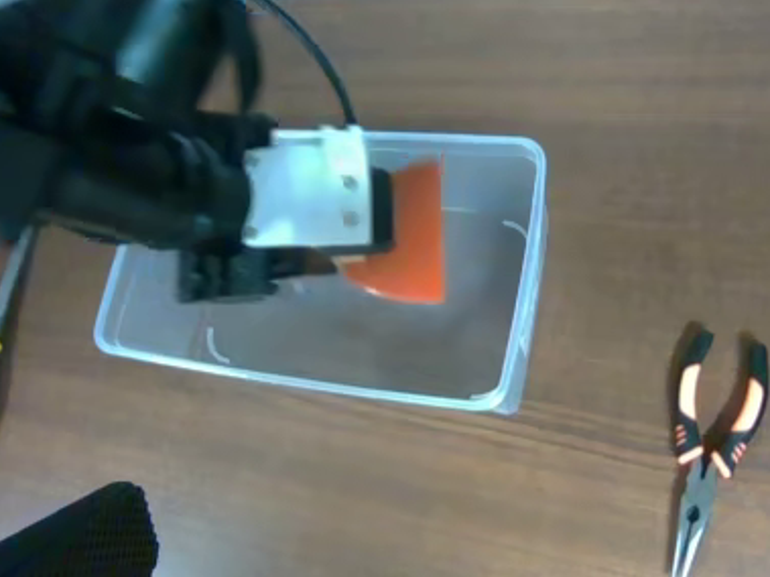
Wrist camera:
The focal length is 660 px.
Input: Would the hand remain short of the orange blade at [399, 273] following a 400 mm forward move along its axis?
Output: No
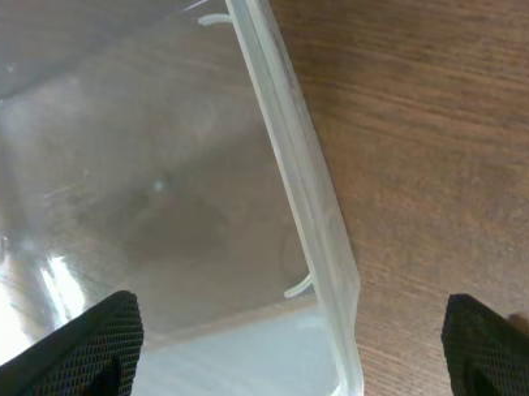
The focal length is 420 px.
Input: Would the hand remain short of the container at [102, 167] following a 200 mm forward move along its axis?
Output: No
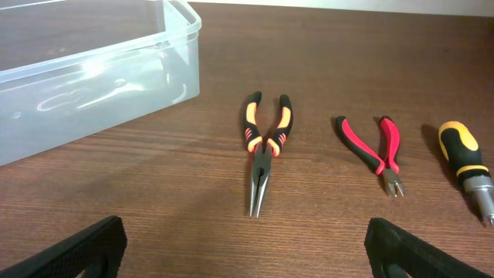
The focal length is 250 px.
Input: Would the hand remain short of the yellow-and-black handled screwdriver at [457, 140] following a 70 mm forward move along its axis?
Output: Yes
